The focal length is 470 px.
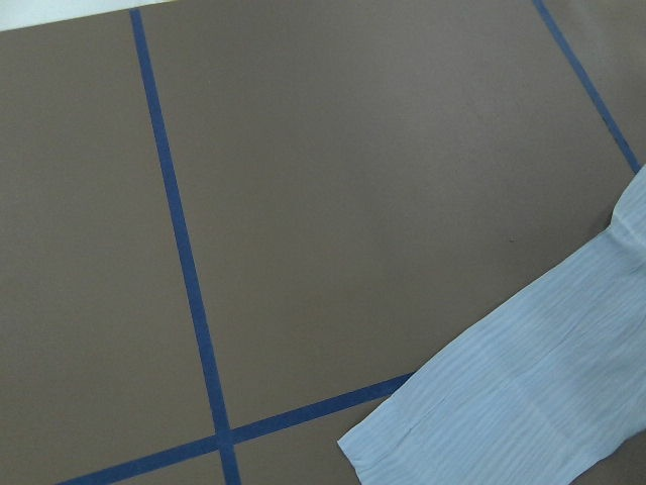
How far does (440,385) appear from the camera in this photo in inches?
13.56

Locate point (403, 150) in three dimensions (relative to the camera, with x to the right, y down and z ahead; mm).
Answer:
(70, -84, 412)

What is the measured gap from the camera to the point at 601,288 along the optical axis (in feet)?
1.243

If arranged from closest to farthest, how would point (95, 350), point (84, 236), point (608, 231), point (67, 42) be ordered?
1. point (95, 350)
2. point (84, 236)
3. point (608, 231)
4. point (67, 42)

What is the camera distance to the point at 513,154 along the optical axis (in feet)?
1.373

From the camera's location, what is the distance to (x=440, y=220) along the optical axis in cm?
39.2

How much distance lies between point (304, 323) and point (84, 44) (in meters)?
0.325

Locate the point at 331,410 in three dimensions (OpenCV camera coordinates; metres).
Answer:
(0.006, 0.118, 0.335)

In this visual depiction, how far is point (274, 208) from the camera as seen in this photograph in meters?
0.384

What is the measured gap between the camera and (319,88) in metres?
0.428

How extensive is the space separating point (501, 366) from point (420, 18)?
13.29 inches

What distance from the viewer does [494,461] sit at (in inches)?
12.94

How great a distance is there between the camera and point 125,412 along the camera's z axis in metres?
0.324

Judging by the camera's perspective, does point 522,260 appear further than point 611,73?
No

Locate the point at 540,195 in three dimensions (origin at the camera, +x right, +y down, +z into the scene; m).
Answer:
(0.188, -0.043, 0.406)

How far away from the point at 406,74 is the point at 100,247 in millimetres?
308

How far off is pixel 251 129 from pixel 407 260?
0.174 meters

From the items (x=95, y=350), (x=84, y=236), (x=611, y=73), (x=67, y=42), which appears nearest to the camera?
(x=95, y=350)

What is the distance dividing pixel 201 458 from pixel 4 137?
0.305 meters

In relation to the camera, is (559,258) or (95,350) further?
(559,258)

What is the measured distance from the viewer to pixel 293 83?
0.428 meters

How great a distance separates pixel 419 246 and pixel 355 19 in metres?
0.239

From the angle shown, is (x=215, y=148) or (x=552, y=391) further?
(x=215, y=148)
